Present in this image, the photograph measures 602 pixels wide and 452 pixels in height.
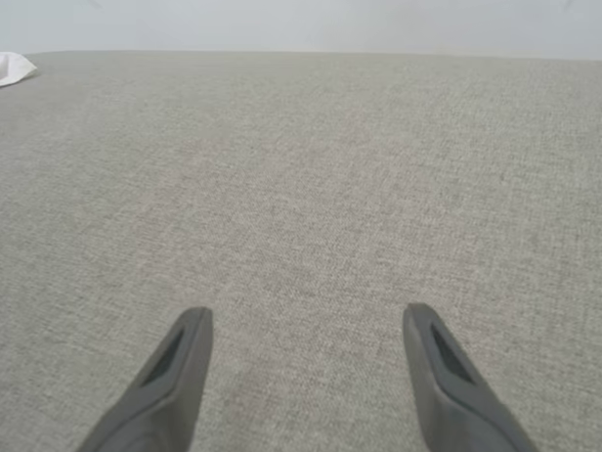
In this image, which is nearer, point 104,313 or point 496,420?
point 496,420

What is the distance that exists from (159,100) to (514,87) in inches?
7.48

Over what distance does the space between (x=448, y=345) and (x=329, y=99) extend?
0.18 metres

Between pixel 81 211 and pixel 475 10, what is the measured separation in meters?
0.41

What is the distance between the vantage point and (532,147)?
188mm

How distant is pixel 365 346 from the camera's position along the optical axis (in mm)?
125

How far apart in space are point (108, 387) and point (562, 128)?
0.629 feet

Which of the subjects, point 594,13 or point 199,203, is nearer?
point 199,203

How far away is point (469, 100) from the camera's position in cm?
23.5

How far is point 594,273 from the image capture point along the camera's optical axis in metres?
0.13

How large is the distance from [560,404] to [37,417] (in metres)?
0.14

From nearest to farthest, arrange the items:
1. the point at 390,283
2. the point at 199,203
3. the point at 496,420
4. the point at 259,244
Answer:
the point at 496,420 → the point at 390,283 → the point at 259,244 → the point at 199,203

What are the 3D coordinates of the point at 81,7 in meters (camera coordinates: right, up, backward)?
(-0.283, 0.280, -0.688)

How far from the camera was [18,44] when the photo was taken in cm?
77.9

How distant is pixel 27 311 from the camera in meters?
0.16

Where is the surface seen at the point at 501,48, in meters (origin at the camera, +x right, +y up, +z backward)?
(0.188, 0.164, -0.469)

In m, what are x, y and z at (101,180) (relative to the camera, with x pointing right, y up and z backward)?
(-0.087, 0.019, -0.223)

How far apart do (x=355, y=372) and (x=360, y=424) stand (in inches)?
0.58

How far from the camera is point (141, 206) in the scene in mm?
200

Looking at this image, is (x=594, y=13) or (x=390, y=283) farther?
(x=594, y=13)

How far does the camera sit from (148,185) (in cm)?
21.1

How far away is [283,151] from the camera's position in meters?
0.22

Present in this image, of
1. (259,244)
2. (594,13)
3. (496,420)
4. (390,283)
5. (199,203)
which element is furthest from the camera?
(594,13)
